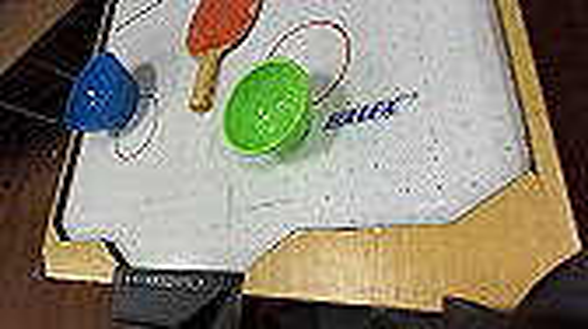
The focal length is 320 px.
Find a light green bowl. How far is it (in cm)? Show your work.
Position in the image: (271, 106)
Edge pixels: (267, 61), (267, 152)
Apparent span = 152 - 61 = 91 px
Real span ~ 10.4 cm
Distance from the camera = focal length * real span / apparent span = 320 * 10.4 / 91 = 36.6 cm
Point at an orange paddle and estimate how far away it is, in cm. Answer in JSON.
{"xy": [222, 33], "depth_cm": 49.9}
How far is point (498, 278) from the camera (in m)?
0.208
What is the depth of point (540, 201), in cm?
21.0
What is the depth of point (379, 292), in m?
0.247
